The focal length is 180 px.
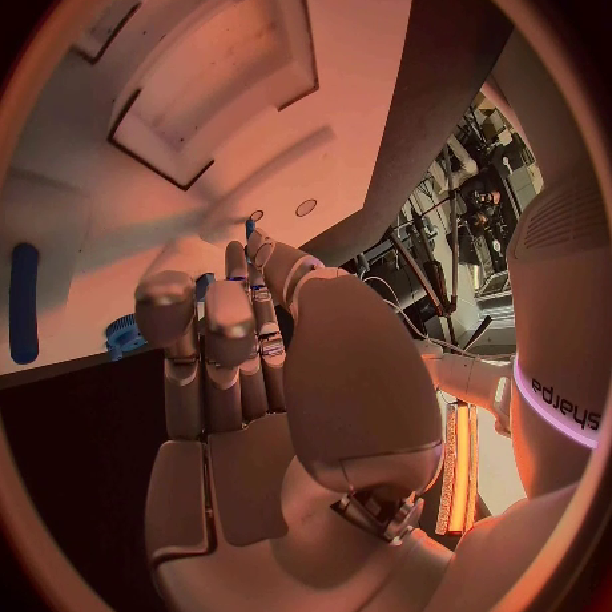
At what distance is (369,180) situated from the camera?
182 mm

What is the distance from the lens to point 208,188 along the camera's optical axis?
8.8 cm

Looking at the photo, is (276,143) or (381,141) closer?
(276,143)

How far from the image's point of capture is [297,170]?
0.111 meters

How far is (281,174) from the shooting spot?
107 millimetres

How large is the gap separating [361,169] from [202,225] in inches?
5.87

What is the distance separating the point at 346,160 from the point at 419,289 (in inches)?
60.13

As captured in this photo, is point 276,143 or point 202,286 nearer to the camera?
point 276,143

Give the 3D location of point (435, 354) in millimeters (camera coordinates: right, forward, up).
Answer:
(359, 414, -106)

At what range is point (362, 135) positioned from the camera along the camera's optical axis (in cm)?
11.0

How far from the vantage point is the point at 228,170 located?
8.6cm

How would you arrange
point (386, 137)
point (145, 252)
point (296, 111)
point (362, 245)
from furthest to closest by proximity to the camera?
point (362, 245) → point (386, 137) → point (145, 252) → point (296, 111)

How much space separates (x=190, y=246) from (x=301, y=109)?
0.363ft

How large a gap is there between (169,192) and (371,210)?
298mm

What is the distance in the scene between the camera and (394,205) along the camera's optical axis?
1.047 ft

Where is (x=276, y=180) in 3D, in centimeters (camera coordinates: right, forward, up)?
(-2.0, 10.9, 6.8)

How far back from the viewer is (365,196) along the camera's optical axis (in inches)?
8.46

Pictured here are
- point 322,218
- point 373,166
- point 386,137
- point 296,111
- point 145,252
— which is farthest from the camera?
point 322,218

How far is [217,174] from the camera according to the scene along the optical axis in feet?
0.275

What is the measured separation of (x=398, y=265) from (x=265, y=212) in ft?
5.124

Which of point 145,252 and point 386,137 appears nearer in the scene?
point 145,252

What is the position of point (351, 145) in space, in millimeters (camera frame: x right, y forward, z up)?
(37, 117, 101)
